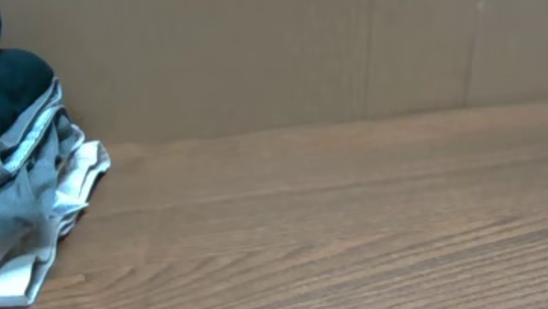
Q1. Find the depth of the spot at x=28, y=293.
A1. 0.361 metres

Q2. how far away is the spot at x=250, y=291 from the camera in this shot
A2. 0.359 metres

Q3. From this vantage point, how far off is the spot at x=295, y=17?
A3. 0.572 metres

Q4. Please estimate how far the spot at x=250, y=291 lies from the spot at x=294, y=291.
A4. 0.033 metres

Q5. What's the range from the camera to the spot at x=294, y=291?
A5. 0.357 metres

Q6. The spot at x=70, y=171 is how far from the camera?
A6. 0.494 metres

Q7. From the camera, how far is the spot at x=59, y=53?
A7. 0.544 metres

